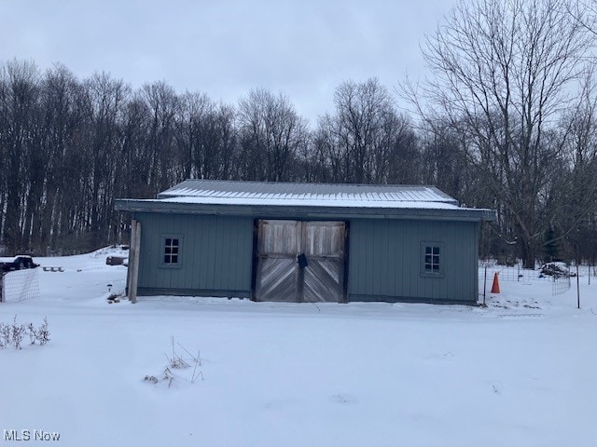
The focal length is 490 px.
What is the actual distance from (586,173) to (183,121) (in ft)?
112

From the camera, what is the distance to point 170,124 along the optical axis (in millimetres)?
46438

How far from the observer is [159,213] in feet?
43.3

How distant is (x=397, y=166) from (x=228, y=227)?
31.9 meters

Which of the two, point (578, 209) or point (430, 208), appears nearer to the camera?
point (430, 208)

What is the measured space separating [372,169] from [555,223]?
60.8 ft

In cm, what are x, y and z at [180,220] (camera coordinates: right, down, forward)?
(-319, -9, 1327)

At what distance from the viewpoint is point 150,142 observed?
145 feet

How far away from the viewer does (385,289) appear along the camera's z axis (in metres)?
13.1

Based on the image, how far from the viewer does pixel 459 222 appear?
43.1 feet

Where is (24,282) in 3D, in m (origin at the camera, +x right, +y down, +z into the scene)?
(-7.99, 1.73, 14.32)

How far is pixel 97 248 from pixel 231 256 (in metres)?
26.0

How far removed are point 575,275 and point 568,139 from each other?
43.8ft

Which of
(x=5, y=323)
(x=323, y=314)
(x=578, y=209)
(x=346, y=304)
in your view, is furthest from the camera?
(x=578, y=209)

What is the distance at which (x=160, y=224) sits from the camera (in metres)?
13.2

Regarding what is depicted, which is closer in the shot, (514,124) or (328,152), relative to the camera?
(514,124)

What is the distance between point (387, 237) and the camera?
13234 mm

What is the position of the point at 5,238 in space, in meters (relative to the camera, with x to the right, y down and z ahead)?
(-21.10, 1.11, 35.28)

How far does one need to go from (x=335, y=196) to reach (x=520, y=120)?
1944 centimetres

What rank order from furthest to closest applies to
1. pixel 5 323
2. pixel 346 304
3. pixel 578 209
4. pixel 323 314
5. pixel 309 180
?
pixel 309 180 → pixel 578 209 → pixel 346 304 → pixel 323 314 → pixel 5 323

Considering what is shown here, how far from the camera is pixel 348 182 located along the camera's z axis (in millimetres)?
44156

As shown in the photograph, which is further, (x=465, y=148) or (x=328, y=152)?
(x=328, y=152)

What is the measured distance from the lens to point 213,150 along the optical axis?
4512 centimetres
